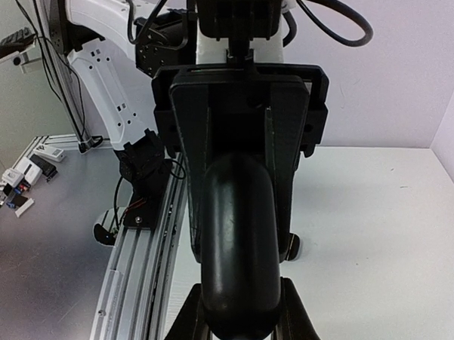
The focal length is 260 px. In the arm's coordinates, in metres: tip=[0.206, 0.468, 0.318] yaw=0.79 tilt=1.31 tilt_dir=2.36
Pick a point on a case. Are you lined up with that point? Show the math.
Case: pixel (235, 231)
Where the gripper would land if lowered straight down: (234, 295)
Offset right in the picture ≈ 0.001 m
Offset up in the picture ≈ 0.008 m
Picture right, in the arm's axes = (cos(yaw), sin(yaw)) = (cos(0.79), sin(0.79)) = (0.704, 0.710)
Picture up, in the arm's axes = (-sin(yaw), cos(yaw)) = (-0.710, 0.704)
Move = offset right * picture right + offset up * picture up = 0.001 * (0.704, 0.710) + 0.008 * (-0.710, 0.704) = (-0.005, 0.006) m
Target = tip + move = (0.206, 0.468) + (-0.005, 0.006) = (0.201, 0.474) m
Length of the move = sqrt((-0.005)^2 + 0.006^2) = 0.008 m
Lined up (within 0.02 m)? 0.008 < 0.02, so yes
